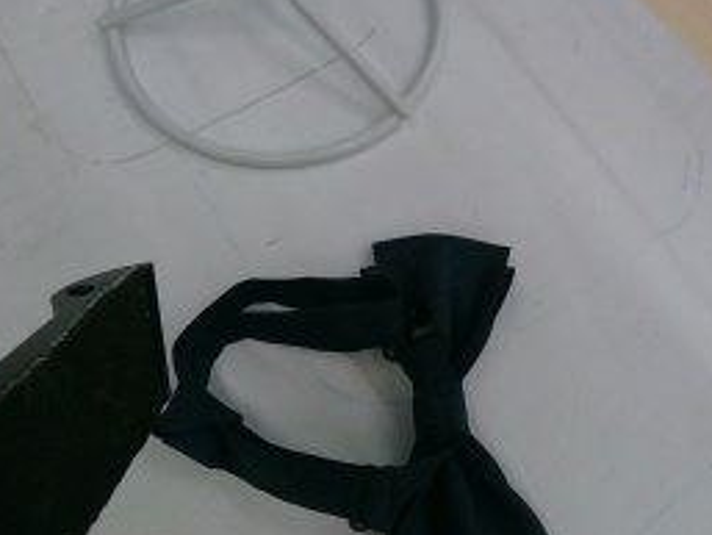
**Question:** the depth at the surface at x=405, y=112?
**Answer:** about 9.0 in

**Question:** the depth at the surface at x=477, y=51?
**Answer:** about 9.7 in

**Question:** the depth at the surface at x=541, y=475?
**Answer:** about 7.5 in

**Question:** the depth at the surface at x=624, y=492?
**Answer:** about 7.5 in

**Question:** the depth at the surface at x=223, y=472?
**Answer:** about 7.5 in

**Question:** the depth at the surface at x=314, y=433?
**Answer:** about 7.7 in

